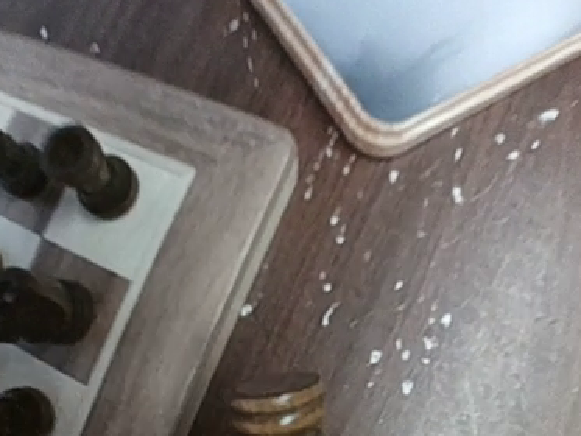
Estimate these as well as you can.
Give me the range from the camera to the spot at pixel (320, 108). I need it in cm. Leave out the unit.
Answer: 16.8
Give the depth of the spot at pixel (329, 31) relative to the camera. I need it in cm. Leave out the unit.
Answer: 17.3
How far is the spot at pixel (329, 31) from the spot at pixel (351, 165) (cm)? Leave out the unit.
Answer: 4.9
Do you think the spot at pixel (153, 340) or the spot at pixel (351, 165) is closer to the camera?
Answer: spot at pixel (153, 340)
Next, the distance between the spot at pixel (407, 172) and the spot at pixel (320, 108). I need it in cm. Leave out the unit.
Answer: 3.5
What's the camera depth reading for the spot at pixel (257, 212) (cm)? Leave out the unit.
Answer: 13.5
